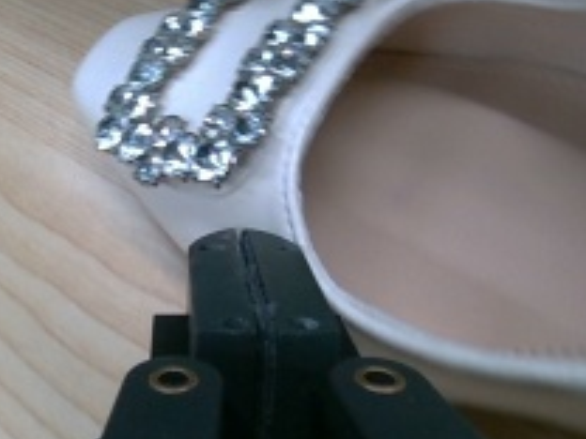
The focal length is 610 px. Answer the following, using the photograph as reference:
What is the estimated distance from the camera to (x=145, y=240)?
0.148m

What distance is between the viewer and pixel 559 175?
0.140 metres

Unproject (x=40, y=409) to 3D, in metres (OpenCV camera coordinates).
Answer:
(-0.059, 0.045, 0.134)

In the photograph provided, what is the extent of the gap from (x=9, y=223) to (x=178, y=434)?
0.117 m

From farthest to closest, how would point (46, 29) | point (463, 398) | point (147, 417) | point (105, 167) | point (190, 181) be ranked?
point (46, 29)
point (105, 167)
point (190, 181)
point (463, 398)
point (147, 417)

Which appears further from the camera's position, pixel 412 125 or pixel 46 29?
pixel 46 29

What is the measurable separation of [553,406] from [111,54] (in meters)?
0.134

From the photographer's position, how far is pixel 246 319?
0.080 m

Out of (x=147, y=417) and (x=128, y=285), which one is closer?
(x=147, y=417)

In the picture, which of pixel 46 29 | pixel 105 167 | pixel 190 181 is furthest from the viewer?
pixel 46 29

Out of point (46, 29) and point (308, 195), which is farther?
point (46, 29)

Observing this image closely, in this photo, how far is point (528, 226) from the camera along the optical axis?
0.137 m

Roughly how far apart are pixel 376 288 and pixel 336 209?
0.064ft

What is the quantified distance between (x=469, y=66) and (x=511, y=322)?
56mm

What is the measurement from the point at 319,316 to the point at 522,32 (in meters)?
0.082

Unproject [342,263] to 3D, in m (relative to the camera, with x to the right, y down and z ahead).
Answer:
(0.009, 0.009, 0.126)

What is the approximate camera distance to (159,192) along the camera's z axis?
14.6cm

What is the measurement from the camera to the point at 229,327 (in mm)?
79

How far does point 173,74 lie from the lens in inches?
6.03

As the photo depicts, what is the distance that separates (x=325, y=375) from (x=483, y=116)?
0.292 feet

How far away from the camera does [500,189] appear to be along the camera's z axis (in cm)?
14.1

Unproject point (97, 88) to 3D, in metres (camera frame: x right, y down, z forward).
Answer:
(-0.053, -0.036, 0.161)

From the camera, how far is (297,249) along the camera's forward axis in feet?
0.342
